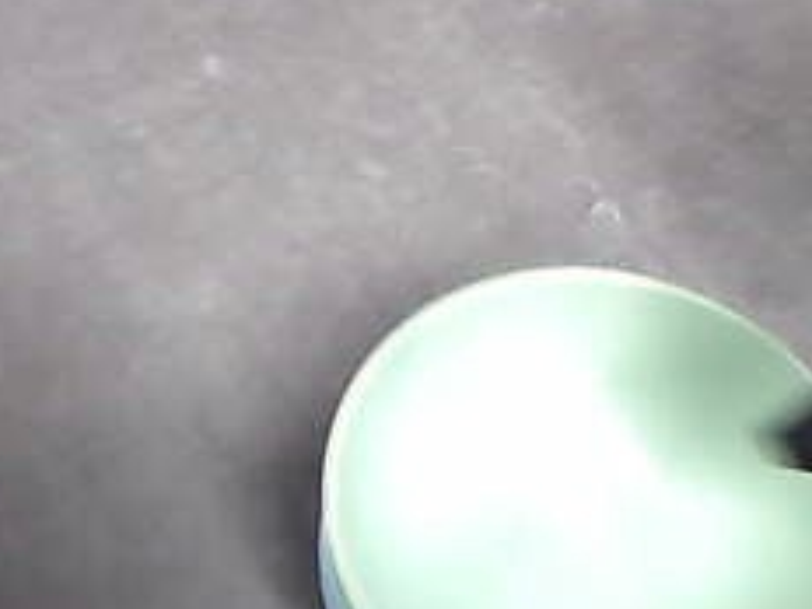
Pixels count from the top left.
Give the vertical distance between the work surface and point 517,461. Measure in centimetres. 2.6 centimetres
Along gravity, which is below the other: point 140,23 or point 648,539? Point 140,23
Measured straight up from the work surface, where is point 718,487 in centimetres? 3.8 centimetres
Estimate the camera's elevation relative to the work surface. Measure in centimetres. 42.1 centimetres
